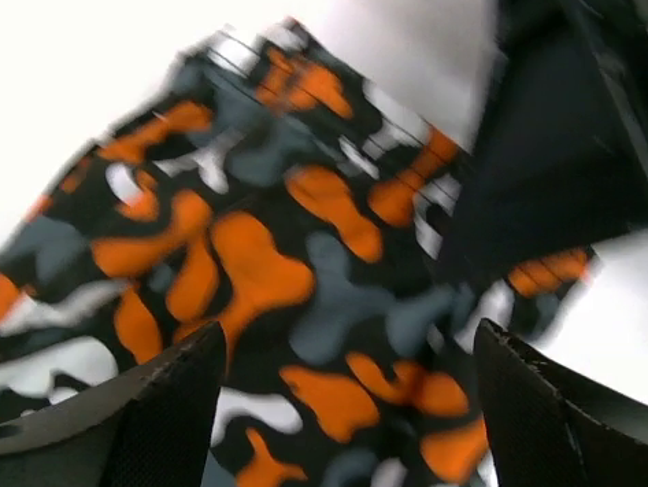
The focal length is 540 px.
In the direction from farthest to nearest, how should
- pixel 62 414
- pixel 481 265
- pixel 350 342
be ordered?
pixel 350 342 → pixel 481 265 → pixel 62 414

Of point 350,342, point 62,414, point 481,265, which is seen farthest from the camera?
point 350,342

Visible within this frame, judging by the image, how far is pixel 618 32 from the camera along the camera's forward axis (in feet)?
0.42

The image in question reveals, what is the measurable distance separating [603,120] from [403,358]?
0.13m

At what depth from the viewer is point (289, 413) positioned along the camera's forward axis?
222 mm

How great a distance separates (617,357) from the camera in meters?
0.25

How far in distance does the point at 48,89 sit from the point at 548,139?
22.6 centimetres

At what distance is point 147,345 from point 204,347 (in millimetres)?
105

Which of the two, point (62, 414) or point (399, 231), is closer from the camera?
point (62, 414)

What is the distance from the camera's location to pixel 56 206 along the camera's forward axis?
0.22 metres

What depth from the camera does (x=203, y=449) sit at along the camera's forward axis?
13.0 centimetres

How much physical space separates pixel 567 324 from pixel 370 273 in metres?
0.10

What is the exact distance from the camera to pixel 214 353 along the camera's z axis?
0.469 ft

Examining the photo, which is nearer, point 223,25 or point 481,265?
point 481,265

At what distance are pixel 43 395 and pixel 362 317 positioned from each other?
0.13 meters

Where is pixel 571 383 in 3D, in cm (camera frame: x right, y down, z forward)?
(4.6, 2.6, 9.6)

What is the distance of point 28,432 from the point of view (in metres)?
0.08

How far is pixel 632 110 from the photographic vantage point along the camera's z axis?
12.6 centimetres

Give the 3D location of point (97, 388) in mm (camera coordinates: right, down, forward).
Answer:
(-42, 27, 101)

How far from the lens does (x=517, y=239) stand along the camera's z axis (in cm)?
16.4

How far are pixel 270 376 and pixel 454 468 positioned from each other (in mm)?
82

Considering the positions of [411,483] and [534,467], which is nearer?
[534,467]

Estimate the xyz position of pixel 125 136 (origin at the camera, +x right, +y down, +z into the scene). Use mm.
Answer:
(-83, -45, 232)
